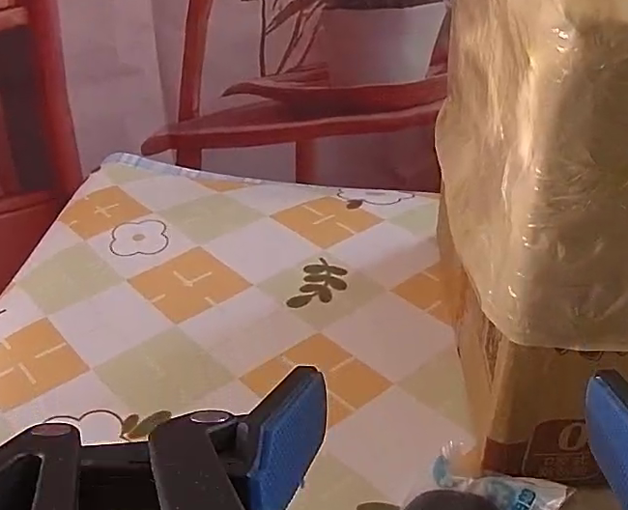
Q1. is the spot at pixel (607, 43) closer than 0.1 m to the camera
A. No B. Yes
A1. A.

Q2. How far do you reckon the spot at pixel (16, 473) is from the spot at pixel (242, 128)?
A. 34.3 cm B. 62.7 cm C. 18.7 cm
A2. B.

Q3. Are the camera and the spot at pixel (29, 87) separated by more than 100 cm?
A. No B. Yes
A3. A.

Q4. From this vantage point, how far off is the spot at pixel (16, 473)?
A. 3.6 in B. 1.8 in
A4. A.

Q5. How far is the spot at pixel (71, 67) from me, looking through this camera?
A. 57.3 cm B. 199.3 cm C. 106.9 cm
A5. A.

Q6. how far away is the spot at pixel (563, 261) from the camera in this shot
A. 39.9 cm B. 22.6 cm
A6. B.

